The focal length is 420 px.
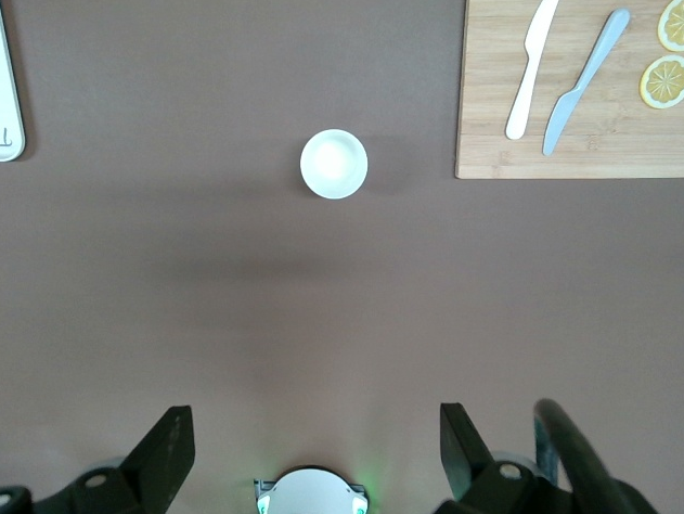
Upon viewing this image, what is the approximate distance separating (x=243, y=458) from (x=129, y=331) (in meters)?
0.280

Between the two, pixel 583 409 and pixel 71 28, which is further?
pixel 583 409

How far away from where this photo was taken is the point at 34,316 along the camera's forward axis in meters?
0.627

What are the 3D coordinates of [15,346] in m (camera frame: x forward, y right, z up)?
(0.643, -0.504, -0.138)

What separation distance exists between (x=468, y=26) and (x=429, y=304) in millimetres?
359

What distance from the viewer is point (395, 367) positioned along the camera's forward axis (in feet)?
2.089

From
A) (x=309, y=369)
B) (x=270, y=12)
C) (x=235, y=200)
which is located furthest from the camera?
(x=309, y=369)

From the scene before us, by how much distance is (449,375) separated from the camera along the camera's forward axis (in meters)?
0.639

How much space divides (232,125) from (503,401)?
0.569 metres

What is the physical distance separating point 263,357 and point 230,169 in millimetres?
282

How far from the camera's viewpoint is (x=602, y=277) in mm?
586

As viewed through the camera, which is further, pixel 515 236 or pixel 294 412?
pixel 294 412

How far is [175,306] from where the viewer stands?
61.6 cm

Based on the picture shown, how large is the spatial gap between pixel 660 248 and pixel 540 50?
321 mm

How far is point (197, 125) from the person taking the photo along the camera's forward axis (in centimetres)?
54.0

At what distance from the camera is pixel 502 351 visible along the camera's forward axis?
2.052 ft

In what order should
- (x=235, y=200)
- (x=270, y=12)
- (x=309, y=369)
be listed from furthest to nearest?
(x=309, y=369) → (x=235, y=200) → (x=270, y=12)

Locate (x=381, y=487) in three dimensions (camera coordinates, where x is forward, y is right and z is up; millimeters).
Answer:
(707, 66, -391)

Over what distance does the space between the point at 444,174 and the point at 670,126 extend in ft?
0.924

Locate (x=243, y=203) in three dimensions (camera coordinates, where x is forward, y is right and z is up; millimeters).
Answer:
(569, -134, 73)

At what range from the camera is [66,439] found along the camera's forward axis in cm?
69.4

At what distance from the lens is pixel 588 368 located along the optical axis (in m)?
0.630
